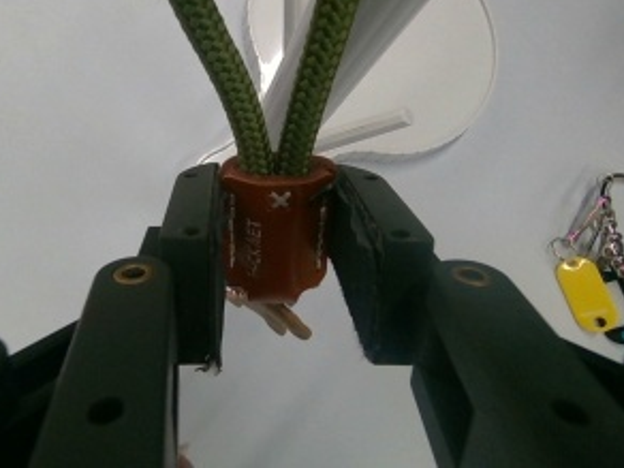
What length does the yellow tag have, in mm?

about 49 millimetres

